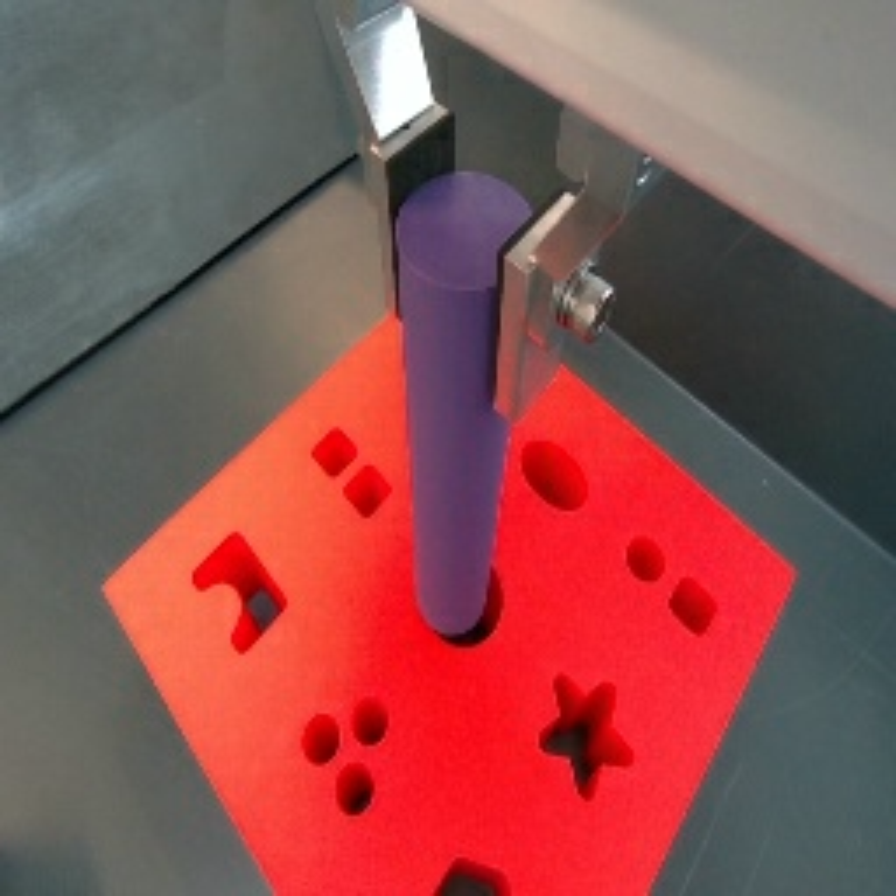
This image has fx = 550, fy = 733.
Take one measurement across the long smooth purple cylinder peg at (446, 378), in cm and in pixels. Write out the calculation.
Physical span ~ 13.8 cm
Edges: (423, 611), (468, 173)
Span in the image = sqrt((468 - 423)**2 + (611 - 173)**2) = 440 px
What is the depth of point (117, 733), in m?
0.26
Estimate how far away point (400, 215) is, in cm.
12.7
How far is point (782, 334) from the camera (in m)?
0.31
